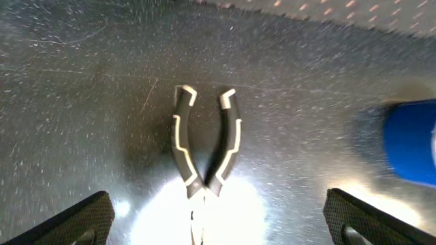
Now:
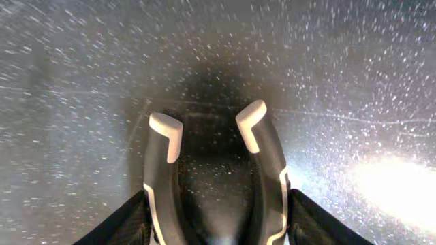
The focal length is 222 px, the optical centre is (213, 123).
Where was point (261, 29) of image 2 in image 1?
[209, 47]
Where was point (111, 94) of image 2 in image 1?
[137, 76]
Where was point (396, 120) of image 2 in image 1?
[276, 89]
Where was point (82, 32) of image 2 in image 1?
[124, 47]
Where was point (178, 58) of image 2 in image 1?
[171, 59]
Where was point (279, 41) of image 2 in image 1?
[217, 52]
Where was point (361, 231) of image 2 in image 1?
[269, 146]
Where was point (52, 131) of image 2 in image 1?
[106, 95]
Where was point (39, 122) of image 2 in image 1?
[99, 90]
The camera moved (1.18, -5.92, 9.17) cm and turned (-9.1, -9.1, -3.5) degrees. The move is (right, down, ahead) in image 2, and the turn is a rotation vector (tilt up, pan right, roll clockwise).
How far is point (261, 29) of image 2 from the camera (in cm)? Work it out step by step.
Same point in image 1: (209, 47)
Lens distortion: small
Without the rotation = (209, 47) rotated by (9.1, 9.1, 3.5) degrees = (252, 5)
Disparity in y = 5 - 29 = -24 px
Pixels from centre = 5 - 123 = -118 px
Depth = (focal length * move down - pixels from centre * move ahead) / disparity = (222 * (-5.92) - (-118) * 9.17) / (-24) = (-1314.24 - (-1082.06)) / (-24) = -232.18 / (-24) = 9.7 cm
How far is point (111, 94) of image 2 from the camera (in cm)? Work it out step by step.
Same point in image 1: (137, 76)
Lens distortion: small
Without the rotation = (137, 76) rotated by (9.1, 9.1, 3.5) degrees = (176, 37)
Disparity in x = 176 - 111 = 65 px
Pixels from centre = 176 - 213 = -37 px
Depth = (focal length * move right - pixels from centre * move ahead) / disparity = (222 * 1.18 - (-37) * 9.17) / 65 = (261.96 - (-339.29)) / 65 = 601.25 / 65 = 9.2 cm
